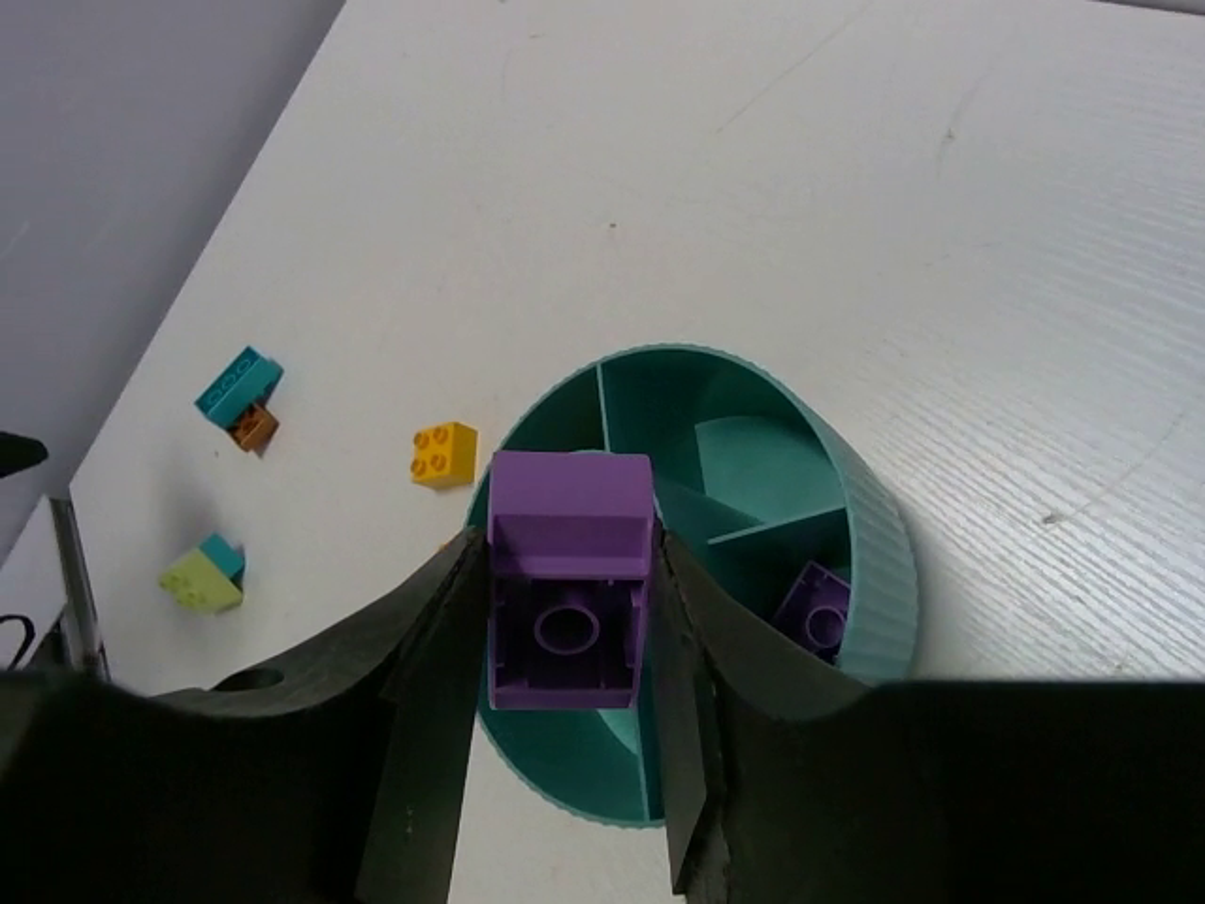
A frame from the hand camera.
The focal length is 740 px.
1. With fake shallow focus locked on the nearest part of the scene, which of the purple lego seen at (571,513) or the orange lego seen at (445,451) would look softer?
the orange lego
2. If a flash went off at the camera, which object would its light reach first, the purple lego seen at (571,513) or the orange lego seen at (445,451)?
the purple lego
